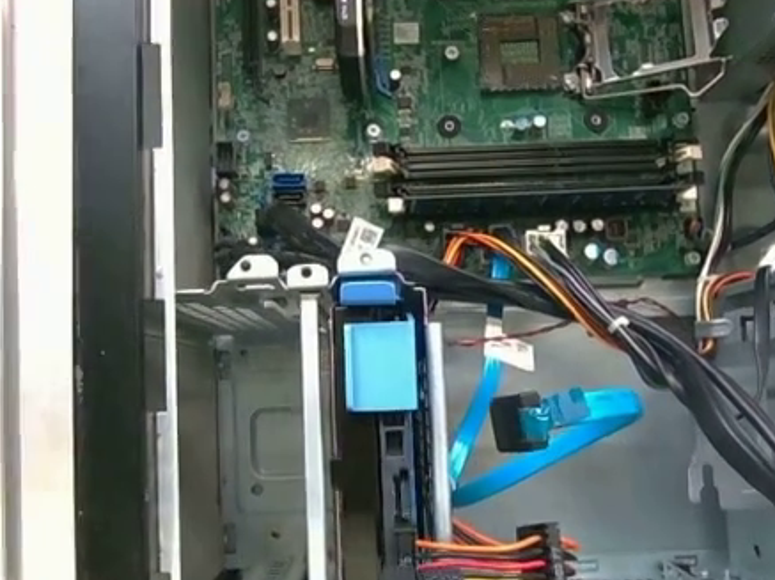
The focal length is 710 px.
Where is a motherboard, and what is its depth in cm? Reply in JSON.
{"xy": [401, 41], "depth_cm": 36.3}
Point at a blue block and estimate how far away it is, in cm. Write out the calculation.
Pixel: (382, 375)
Edges: (381, 323), (381, 410)
Size in the image = 410 − 323 = 87 px
True size ≈ 2.6 cm
Depth = focal length × true size ÷ size in the image = 710 × 2.6 ÷ 87 = 21.2 cm
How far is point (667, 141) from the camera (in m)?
0.343
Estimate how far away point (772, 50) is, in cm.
31.6
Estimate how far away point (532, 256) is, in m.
0.324
